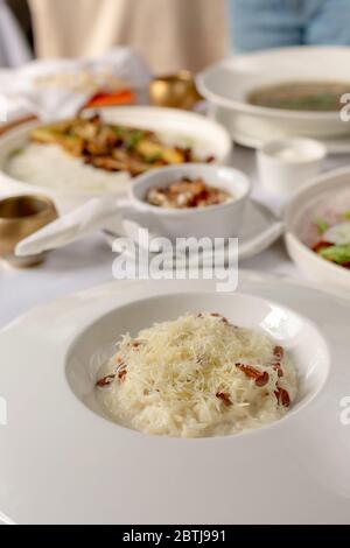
Prompt: Measure the white small bowl at pixel (193, 216) to the small white ramekin at pixel (291, 167), straight line. Give it in cm. Just the number.
Response: 20.2

Prompt: Measure the gold metal bowl at pixel (174, 91) to the white plate at pixel (250, 230), straight line. Give it in cm. Just the number.
Response: 41.2

Prompt: Measure the spot at (320, 328) to the spot at (303, 0), straight line. Give it in cm. Just the number.
Response: 105.3

Prompt: Measure the spot at (68, 252) to the spot at (182, 307), straight line. Give it in cm. Just the number.
Response: 19.2

Prompt: Determine whether the white plate at pixel (250, 230) or the spot at (320, 328) is closer to the camera.
Response: spot at (320, 328)

Prompt: Estimate depth: the white small bowl at pixel (193, 216). Give it in cm. Just the number.
Response: 107.9

Prompt: From the camera, how far is the small white ramekin at pixel (291, 167) in cm? Just the number.
Response: 123.7

